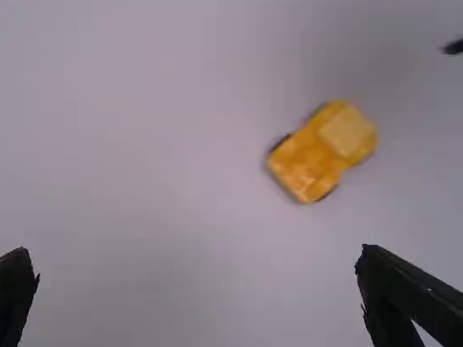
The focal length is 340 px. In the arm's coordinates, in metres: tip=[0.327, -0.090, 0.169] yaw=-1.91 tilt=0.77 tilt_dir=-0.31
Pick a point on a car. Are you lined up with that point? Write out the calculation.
Car: pixel (317, 154)
Where the gripper would land if it went straight down: (204, 256)
Offset right in the picture ≈ 0.099 m
Offset up in the picture ≈ 0.084 m
Picture right, in the arm's axes = (cos(yaw), sin(yaw)) = (cos(-1.91), sin(-1.91)) = (-0.333, -0.943)
Picture up, in the arm's axes = (-sin(yaw), cos(yaw)) = (0.943, -0.333)
Move = offset right × picture right + offset up × picture up = 0.099 × (-0.333, -0.943) + 0.084 × (0.943, -0.333) = (0.046, -0.121) m
Target = tip + move = (0.327, -0.090) + (0.046, -0.121) = (0.373, -0.211) m
Distance to move = √(0.046² + (-0.121)²) = 0.129 m
Lined up (within 0.02 m)? 0.129 ≥ 0.02, so no
